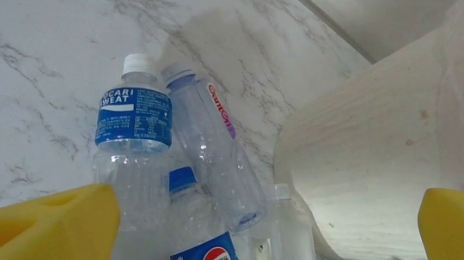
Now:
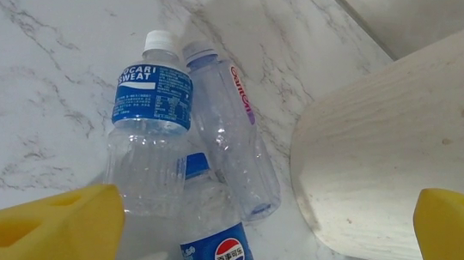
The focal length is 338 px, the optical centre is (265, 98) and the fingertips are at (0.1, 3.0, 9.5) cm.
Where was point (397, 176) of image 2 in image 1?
[369, 178]
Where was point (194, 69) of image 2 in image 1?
[174, 89]
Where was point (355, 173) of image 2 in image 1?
[332, 178]
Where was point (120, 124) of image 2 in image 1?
[104, 145]
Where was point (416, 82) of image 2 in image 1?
[382, 88]
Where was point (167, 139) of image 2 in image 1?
[149, 157]
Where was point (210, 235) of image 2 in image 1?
[197, 245]
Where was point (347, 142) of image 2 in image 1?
[324, 148]
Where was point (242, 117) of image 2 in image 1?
[223, 133]
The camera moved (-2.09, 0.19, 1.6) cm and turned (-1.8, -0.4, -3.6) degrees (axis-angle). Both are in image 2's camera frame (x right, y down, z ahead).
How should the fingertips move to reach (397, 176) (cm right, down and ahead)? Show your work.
Same point in image 1: (369, 178)
Lens distortion: small
Corrected for the turn = (369, 178) rotated by (1.8, 0.4, 3.6) degrees = (366, 173)
Disparity in x = 366 - 397 = -31 px
Pixels from centre = 366 - 265 = 101 px
Depth = (focal length * move right - pixels from centre * move ahead) / disparity = (338 * (-2.09) - 101 * 1.6) / (-31) = (-706.42 - 161.6) / (-31) = -868.02 / (-31) = 28.0 cm
Right of the camera = (x - centre x) * depth / focal length = (397 - 265) * 28.0 / 338 = 10.9 cm
Down from the camera = (y - centre y) * depth / focal length = (176 - 98) * 28.0 / 338 = 6.5 cm
From the fingertips = (right, down, depth) - fingertips = (10.9, 6.5, 28.0) - (0.1, 3.0, 9.5) = (10.8, 3.5, 18.5) cm
Would the fingertips close on that exact spot? no
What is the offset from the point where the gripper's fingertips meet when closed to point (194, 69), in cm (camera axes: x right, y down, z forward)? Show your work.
Same point in image 1: (174, 89)
Lens distortion: small
Corrected for the turn = (174, 89) rotated by (1.8, 0.4, 3.6) degrees = (177, 73)
Disparity in x = 177 - 194 = -17 px
Pixels from centre = 177 - 265 = -88 px
Depth = (focal length * move right - pixels from centre * move ahead) / disparity = (338 * (-2.09) - (-88) * 1.6) / (-17) = (-706.42 - (-140.8)) / (-17) = -565.62 / (-17) = 33.3 cm
Right of the camera = (x - centre x) * depth / focal length = (194 - 265) * 33.3 / 338 = -7.0 cm
Down from the camera = (y - centre y) * depth / focal length = (69 - 98) * 33.3 / 338 = -2.9 cm
From the fingertips = (right, down, depth) - fingertips = (-7.0, -2.9, 33.3) - (0.1, 3.0, 9.5) = (-7.1, -5.9, 23.8) cm
Would the fingertips close on that exact spot? no
